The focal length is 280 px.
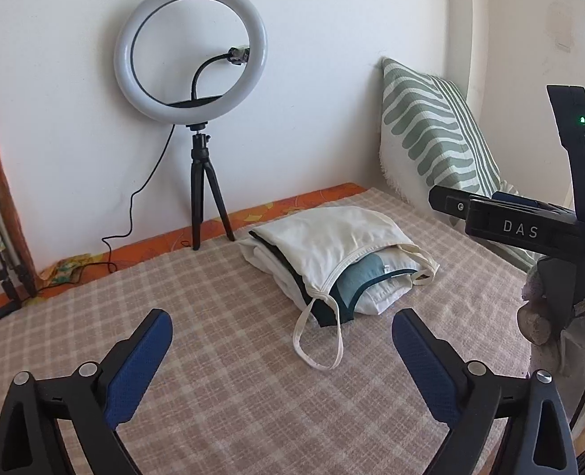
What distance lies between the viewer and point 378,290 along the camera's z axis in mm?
389

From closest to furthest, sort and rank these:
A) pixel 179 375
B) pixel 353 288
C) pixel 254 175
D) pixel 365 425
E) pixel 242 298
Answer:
pixel 365 425 < pixel 179 375 < pixel 353 288 < pixel 242 298 < pixel 254 175

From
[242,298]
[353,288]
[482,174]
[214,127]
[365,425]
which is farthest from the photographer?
[482,174]

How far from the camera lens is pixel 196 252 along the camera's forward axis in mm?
479

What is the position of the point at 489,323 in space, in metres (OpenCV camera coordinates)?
(0.333, 0.146, 0.355)

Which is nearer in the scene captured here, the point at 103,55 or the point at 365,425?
the point at 365,425

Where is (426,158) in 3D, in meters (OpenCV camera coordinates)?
(0.381, -0.221, 0.683)

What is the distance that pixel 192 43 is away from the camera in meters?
0.38

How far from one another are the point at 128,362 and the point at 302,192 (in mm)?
697

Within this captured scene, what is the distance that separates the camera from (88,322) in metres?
0.32

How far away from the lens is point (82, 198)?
39.1 cm

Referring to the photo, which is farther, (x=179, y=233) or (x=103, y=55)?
(x=179, y=233)

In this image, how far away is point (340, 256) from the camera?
390 millimetres

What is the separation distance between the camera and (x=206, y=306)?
0.38 metres

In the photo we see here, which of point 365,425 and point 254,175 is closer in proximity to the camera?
point 365,425

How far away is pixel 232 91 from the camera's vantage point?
1.288 feet

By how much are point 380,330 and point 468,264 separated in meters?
0.30

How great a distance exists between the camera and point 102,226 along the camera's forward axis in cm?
44.0

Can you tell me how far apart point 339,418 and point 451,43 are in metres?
1.37

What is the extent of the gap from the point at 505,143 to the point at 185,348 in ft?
5.17

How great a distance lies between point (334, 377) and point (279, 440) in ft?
0.33

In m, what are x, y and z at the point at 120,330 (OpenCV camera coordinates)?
(-0.243, 0.134, 0.316)

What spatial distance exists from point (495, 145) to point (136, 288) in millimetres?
1599
